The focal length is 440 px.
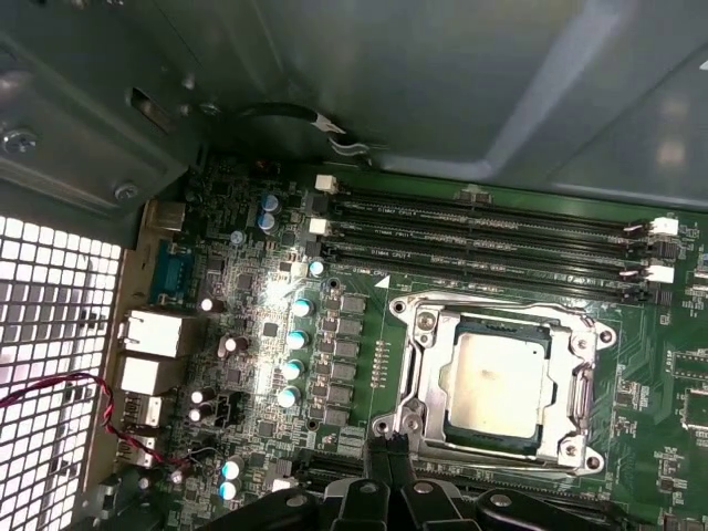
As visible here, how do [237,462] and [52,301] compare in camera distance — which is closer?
[52,301]

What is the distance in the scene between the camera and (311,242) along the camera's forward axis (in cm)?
19.3

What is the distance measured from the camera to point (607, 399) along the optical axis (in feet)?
0.641

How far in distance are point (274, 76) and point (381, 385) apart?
137 mm

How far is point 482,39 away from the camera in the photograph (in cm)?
11.2

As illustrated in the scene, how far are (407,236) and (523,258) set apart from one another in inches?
2.14

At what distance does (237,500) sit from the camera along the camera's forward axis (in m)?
0.201

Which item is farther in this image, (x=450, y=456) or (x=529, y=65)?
(x=450, y=456)

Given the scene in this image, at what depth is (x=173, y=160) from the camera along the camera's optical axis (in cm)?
15.9

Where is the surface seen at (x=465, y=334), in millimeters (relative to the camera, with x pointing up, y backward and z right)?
(-28, -196, 50)

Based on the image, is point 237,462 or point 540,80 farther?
point 237,462

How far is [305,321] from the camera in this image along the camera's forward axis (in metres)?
0.208

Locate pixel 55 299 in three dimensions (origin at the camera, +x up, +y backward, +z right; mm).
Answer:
(-9, -148, -101)

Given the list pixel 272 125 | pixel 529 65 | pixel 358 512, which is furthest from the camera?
pixel 272 125

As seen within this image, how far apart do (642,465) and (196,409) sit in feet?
0.657

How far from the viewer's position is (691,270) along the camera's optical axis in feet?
0.650

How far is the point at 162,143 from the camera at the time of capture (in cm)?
14.9

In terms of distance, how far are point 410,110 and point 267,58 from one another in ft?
0.174

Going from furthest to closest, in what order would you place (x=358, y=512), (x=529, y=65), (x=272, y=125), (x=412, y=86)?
(x=272, y=125) > (x=412, y=86) > (x=529, y=65) > (x=358, y=512)

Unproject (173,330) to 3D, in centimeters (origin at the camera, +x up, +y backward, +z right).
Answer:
(-2.4, -18.3, -7.5)

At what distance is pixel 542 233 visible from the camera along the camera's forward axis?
0.202m

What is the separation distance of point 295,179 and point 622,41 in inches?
5.77

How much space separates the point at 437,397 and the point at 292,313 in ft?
0.252
